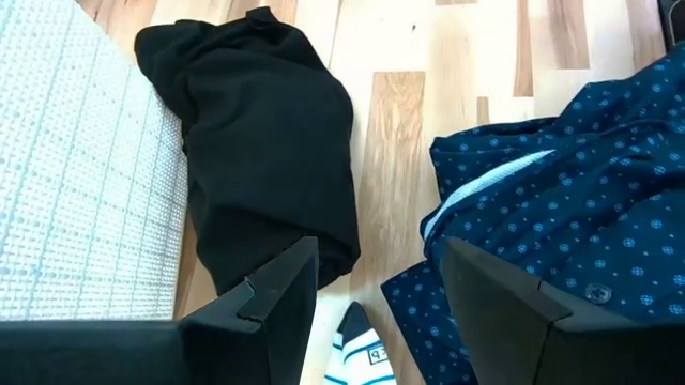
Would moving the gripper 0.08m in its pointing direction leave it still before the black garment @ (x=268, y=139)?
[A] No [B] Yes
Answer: B
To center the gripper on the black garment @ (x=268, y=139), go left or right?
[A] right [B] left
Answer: B
